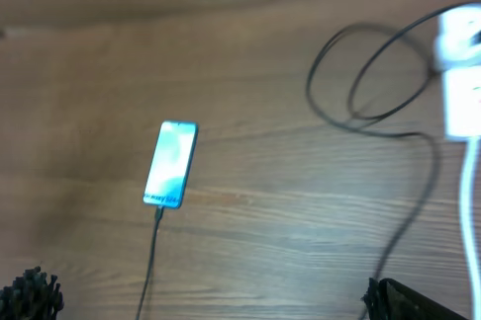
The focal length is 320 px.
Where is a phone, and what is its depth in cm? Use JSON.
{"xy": [178, 132], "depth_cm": 59.2}
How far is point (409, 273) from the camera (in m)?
0.43
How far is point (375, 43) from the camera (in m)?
0.53
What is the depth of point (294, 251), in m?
0.48
